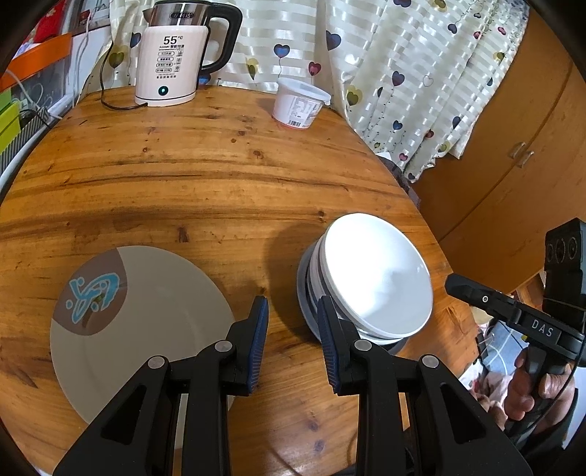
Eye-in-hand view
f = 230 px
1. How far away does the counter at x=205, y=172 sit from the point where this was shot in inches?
10.5 inches
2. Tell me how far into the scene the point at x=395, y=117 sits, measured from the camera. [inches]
30.4 inches
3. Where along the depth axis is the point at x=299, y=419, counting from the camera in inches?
5.7 inches
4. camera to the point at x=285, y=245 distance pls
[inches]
9.6 inches
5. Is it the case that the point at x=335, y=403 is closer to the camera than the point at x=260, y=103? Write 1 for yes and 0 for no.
1
